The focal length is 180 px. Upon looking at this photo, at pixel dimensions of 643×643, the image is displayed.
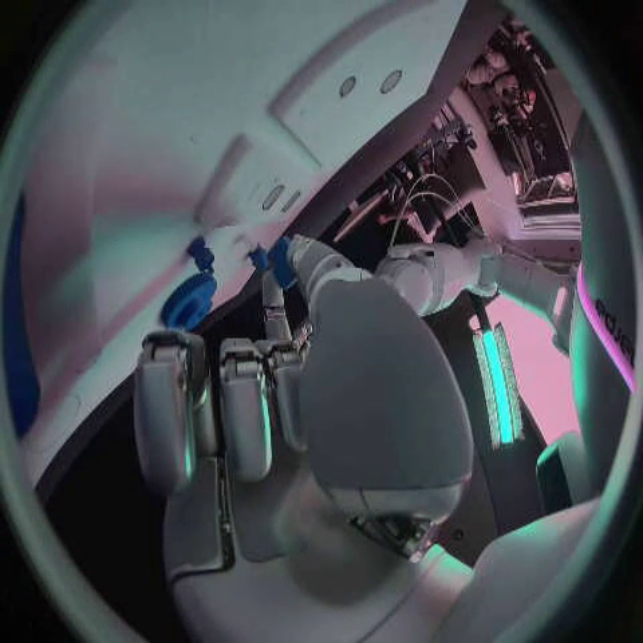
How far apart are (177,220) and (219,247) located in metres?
0.065

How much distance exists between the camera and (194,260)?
107 mm

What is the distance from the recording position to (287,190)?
14.0 centimetres

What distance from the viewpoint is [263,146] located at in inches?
3.19

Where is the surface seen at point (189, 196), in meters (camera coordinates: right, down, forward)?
(-0.067, -0.052, 0.071)

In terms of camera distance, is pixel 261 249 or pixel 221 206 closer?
pixel 221 206

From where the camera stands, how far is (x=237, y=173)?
79 millimetres

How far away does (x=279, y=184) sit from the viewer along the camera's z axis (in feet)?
0.400

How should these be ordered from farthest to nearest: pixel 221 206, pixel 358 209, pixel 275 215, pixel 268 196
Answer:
pixel 358 209
pixel 275 215
pixel 268 196
pixel 221 206

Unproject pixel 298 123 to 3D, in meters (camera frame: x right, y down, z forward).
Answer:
(-0.011, -0.088, 0.076)

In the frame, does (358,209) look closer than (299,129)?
No

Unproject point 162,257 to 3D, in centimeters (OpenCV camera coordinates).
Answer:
(-9.6, -3.2, 8.4)

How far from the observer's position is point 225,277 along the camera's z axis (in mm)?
207

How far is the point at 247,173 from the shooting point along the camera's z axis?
85 millimetres

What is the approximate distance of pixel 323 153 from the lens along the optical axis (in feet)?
0.413

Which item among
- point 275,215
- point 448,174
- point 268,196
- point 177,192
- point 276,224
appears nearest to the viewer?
point 177,192

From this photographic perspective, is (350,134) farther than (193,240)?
Yes

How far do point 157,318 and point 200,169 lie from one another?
11.8 centimetres

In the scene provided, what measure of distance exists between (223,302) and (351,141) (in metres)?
0.261

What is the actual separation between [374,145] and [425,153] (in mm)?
1205

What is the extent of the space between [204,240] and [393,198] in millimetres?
1539

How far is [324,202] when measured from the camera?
29.7 centimetres

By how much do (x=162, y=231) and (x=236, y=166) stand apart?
0.048 meters
